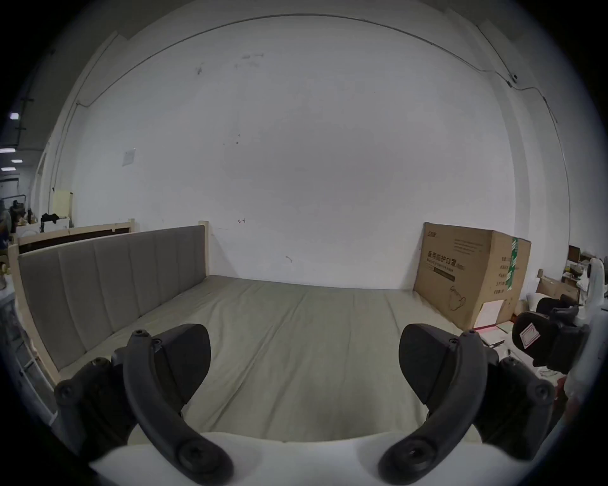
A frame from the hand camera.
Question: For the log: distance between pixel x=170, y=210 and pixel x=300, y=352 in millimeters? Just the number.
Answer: 1352

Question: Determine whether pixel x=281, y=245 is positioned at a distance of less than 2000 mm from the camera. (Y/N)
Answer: Y

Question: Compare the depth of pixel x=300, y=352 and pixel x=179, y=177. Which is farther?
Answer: pixel x=179, y=177

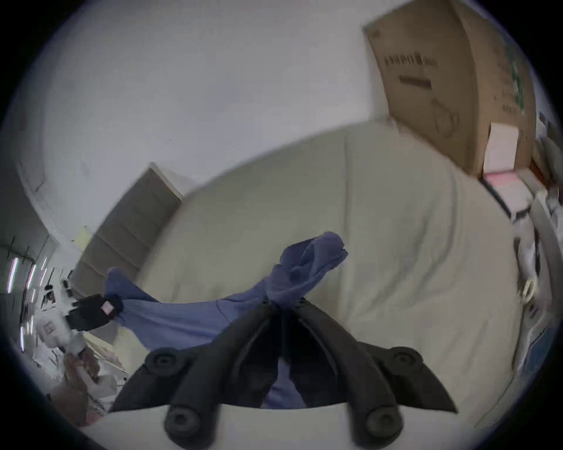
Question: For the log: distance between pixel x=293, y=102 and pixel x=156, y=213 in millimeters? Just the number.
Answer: 1061

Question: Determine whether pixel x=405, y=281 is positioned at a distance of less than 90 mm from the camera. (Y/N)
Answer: N

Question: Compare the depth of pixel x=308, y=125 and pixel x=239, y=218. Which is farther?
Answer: pixel x=308, y=125

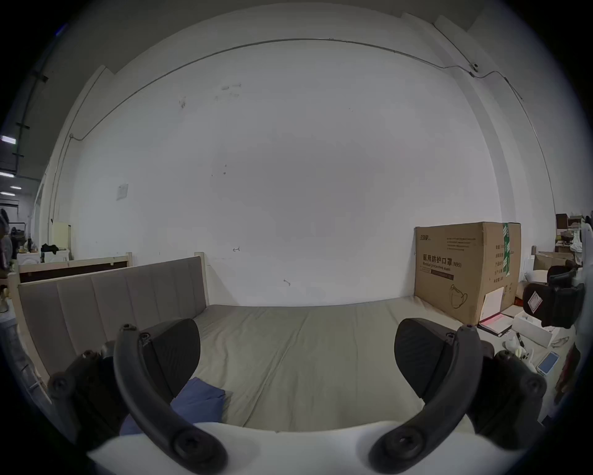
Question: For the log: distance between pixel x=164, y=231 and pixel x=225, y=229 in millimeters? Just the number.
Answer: 574

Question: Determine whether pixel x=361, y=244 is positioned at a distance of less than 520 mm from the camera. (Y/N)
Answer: N

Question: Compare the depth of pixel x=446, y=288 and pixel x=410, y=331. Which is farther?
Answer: pixel x=446, y=288

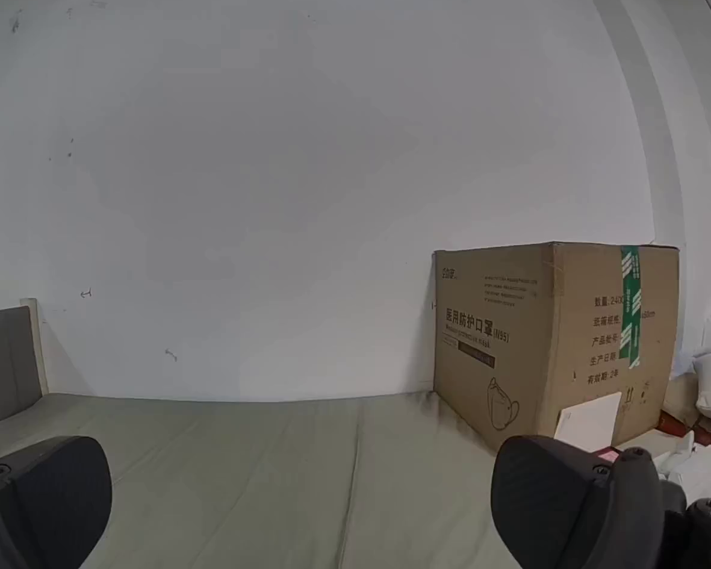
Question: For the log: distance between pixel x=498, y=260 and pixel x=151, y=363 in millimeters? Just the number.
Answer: 1128

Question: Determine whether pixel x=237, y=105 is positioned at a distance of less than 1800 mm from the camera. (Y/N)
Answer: Y

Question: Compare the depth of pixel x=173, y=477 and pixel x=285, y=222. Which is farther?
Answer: pixel x=285, y=222

